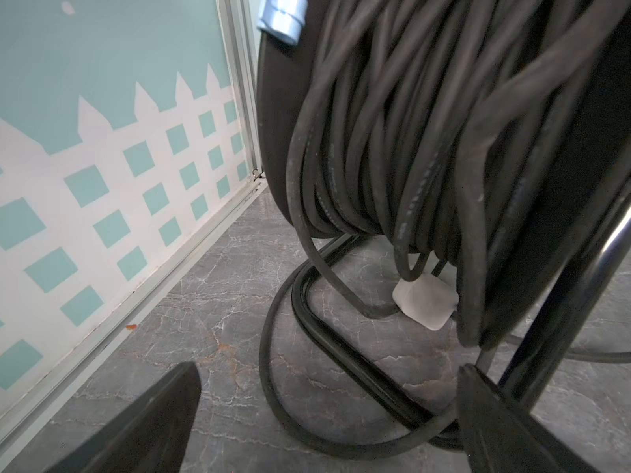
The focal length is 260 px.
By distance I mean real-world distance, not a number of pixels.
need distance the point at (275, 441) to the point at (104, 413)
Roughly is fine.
Around 12 centimeters.
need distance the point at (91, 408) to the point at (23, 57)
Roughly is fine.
Around 25 centimeters.
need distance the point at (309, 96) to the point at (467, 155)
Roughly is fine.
Around 7 centimeters.
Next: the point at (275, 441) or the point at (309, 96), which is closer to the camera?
It looks like the point at (309, 96) is nearer.
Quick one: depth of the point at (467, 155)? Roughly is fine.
That's 7 centimeters.
